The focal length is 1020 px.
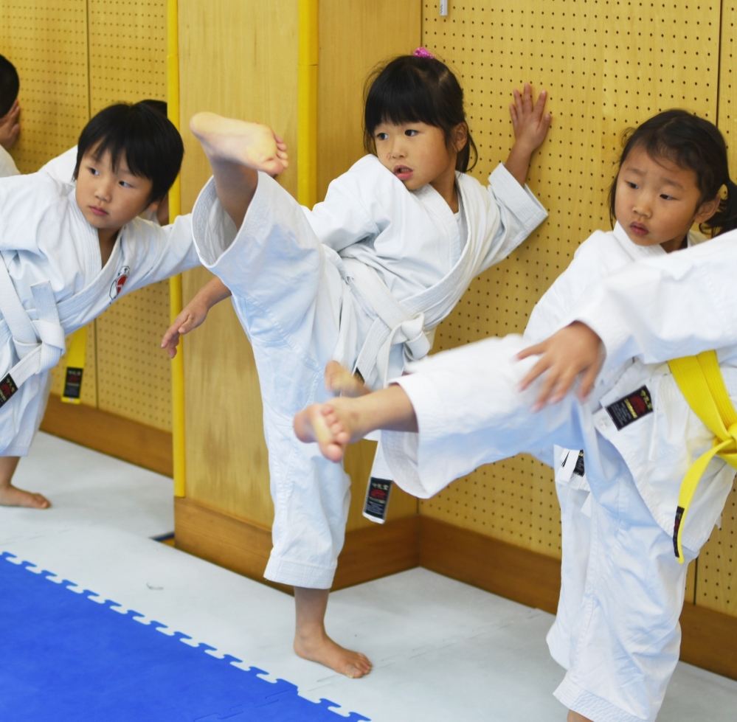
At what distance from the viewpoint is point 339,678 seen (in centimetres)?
232

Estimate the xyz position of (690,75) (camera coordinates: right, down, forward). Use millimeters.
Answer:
(736, -652, 2326)

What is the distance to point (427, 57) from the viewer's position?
2.50m

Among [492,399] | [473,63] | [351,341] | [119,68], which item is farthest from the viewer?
[119,68]

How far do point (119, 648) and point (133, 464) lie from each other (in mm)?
1621

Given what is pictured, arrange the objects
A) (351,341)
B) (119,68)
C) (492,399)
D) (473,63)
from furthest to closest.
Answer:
(119,68)
(473,63)
(351,341)
(492,399)

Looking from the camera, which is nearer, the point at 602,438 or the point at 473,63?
the point at 602,438

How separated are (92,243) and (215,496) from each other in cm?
83

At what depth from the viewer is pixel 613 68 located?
2.46 m

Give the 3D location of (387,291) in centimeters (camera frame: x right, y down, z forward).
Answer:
(4, -16, 238)

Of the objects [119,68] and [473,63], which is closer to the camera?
[473,63]

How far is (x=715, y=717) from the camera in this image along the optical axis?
2195 mm

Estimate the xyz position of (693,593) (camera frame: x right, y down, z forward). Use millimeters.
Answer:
(788, 563, 2467)

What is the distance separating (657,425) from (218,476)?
1567mm

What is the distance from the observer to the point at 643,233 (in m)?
2.04

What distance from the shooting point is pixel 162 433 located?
3848 millimetres

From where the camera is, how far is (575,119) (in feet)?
8.38

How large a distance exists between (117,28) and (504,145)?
5.86 ft

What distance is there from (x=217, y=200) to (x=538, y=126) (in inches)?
40.4

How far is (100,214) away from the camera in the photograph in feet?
9.41

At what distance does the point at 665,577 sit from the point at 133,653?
1.24 metres

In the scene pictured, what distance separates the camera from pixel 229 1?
2736 mm

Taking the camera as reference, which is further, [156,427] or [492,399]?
[156,427]
